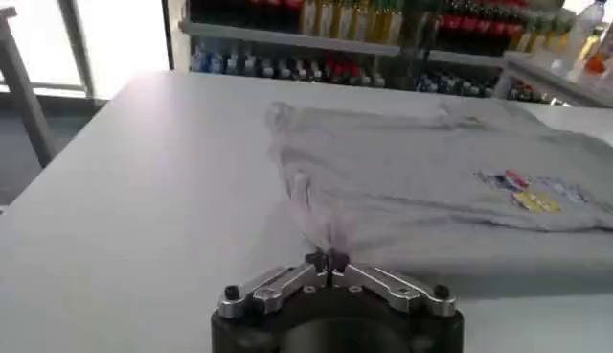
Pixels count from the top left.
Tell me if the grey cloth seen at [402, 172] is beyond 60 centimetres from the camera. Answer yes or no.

no

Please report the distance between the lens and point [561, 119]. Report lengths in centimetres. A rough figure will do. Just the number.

65

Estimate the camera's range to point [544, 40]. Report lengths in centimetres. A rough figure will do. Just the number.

143

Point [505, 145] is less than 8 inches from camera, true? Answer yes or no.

no

